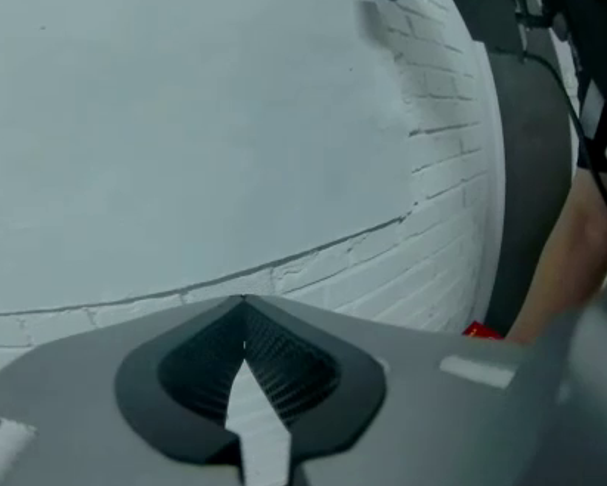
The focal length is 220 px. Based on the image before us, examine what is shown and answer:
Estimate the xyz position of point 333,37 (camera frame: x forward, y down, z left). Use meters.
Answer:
(0.239, -0.284, -0.059)

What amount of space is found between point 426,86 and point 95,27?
54.2 cm

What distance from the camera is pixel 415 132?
1.198 ft

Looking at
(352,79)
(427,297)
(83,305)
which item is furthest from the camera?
(427,297)

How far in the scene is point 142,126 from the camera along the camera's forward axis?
16.6cm

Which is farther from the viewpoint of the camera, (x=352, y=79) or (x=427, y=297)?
(x=427, y=297)

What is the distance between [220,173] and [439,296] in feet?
1.929

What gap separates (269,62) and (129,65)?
164 millimetres

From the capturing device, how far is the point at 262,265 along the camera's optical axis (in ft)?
0.928

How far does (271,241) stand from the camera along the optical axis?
278mm

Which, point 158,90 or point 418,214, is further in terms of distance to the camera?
point 418,214

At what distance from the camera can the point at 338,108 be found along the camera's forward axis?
0.273 meters

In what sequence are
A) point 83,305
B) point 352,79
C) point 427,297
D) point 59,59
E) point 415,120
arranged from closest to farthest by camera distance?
point 59,59, point 83,305, point 352,79, point 415,120, point 427,297

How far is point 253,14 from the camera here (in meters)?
0.178

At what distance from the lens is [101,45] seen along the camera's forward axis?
11.0cm

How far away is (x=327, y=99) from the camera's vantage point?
26.1 cm

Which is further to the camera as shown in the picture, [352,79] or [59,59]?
[352,79]

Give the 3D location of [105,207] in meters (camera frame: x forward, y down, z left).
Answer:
(0.172, -0.028, 0.202)

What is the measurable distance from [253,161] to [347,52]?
0.738ft

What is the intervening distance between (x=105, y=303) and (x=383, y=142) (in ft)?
1.467

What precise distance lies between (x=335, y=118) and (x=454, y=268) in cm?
50.7

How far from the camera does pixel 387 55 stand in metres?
0.295

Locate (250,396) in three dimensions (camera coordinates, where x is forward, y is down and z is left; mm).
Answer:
(359, 271, 79)
